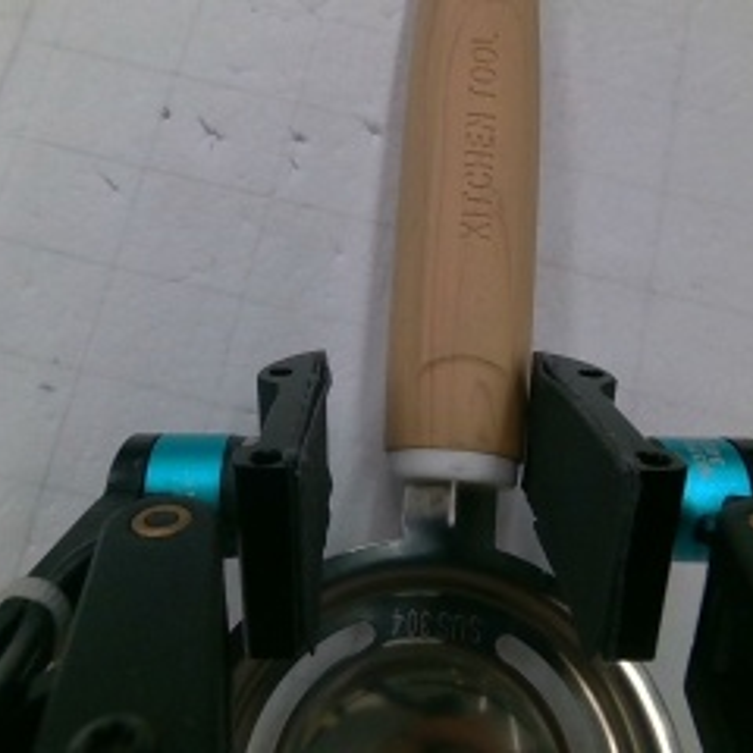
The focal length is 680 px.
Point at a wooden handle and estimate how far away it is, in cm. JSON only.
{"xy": [462, 283], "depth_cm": 9.1}
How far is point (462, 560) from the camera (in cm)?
8.7
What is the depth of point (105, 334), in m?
0.12
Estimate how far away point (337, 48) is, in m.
0.13
